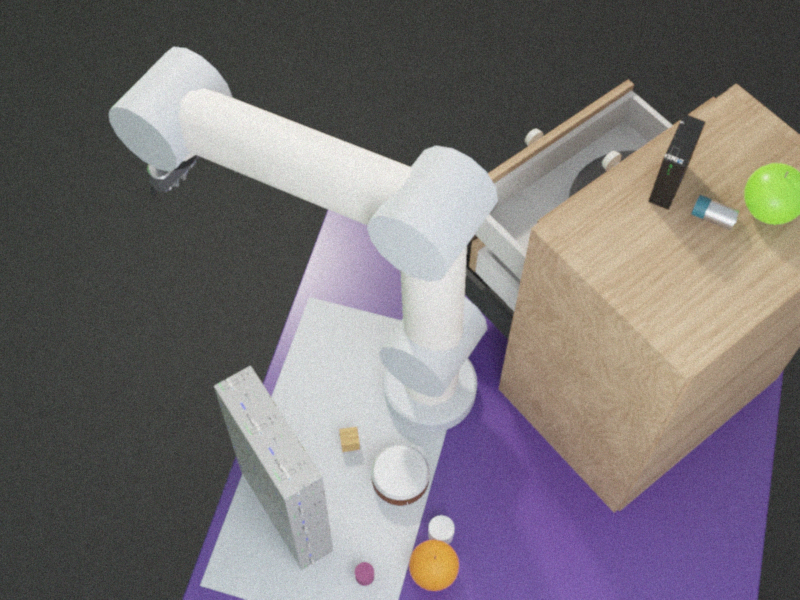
Prompt: What is the depth value of the box at pixel (276, 467)?
A: 1.32 m
B: 0.90 m
Response: A

Prompt: Out of the cylinder at pixel (441, 529) and point (168, 274), which one is the farther away?
A: the cylinder at pixel (441, 529)
B: point (168, 274)
Response: B

Prompt: Is the cube at pixel (349, 439) further away from the camera than point (760, 231)?
A: No
B: Yes
Response: B

